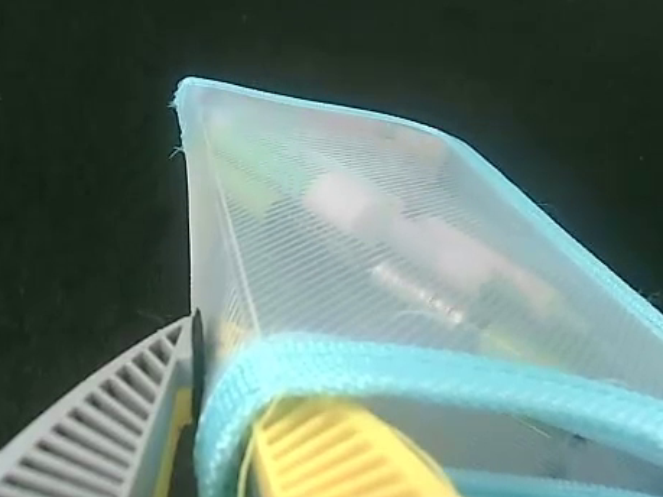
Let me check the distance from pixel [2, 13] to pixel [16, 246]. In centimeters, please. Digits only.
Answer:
12.5
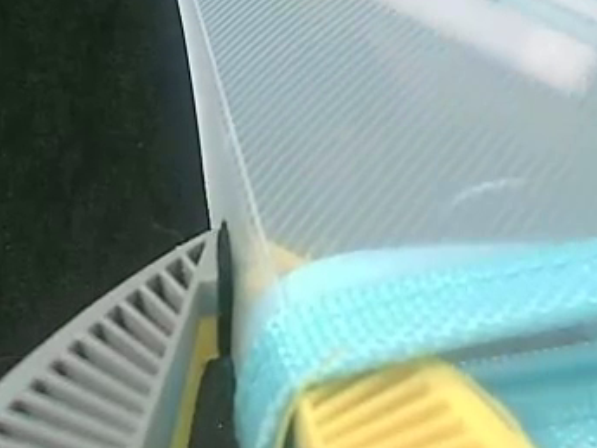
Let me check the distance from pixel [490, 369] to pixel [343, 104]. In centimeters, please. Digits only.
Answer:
10.4
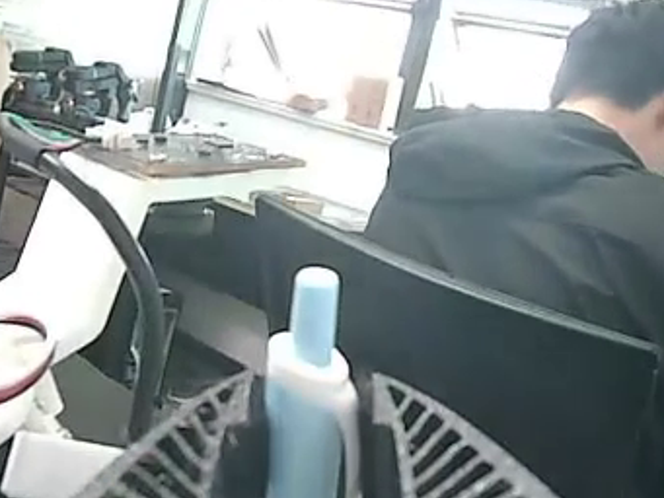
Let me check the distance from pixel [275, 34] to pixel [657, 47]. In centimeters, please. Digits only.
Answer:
235.4
